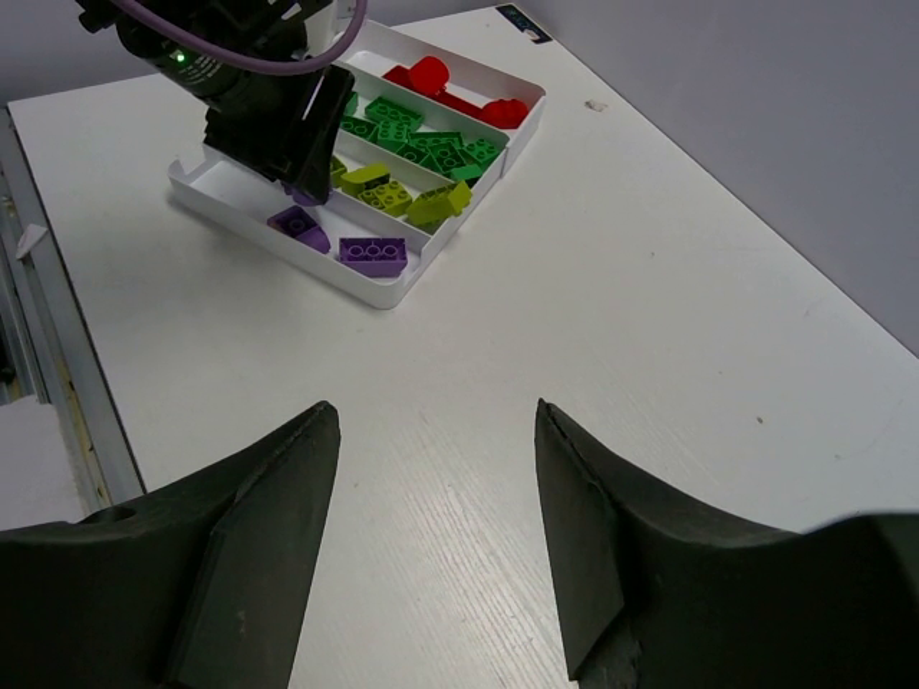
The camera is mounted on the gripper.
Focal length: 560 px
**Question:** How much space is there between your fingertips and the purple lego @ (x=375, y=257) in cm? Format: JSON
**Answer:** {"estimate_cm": 40.3}

